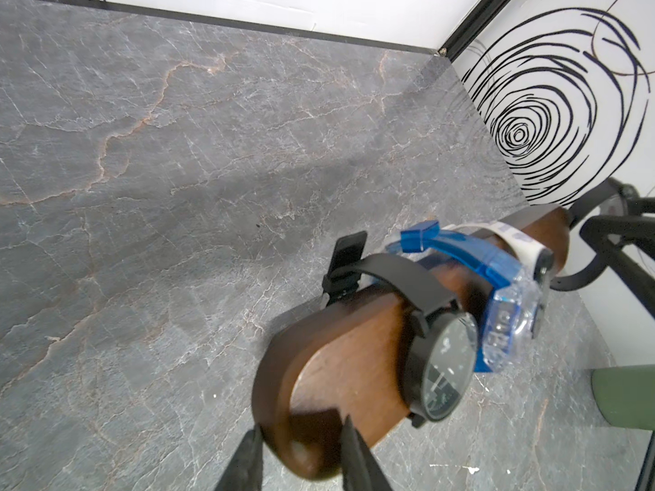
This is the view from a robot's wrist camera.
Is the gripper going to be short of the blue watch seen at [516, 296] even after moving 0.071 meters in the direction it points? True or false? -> false
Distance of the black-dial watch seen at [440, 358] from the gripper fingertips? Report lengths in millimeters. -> 55 millimeters
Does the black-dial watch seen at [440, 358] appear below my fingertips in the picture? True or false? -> false
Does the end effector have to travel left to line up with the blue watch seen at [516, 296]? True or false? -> false
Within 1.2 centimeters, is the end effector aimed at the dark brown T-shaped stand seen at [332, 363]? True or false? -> false
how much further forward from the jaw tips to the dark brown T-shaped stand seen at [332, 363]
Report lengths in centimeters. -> 0.8 centimeters
